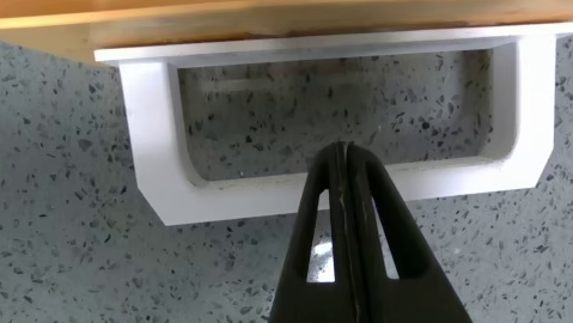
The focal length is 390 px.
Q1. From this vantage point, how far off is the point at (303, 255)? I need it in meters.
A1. 0.085

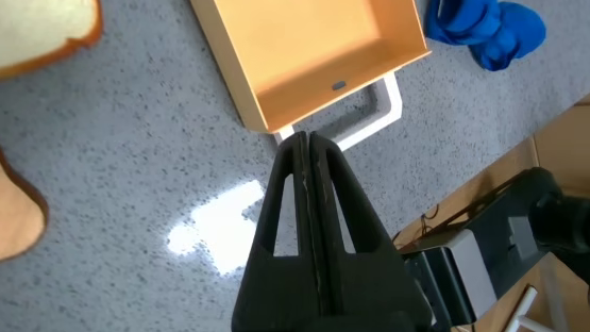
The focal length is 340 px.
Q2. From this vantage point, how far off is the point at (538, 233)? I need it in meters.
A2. 0.574

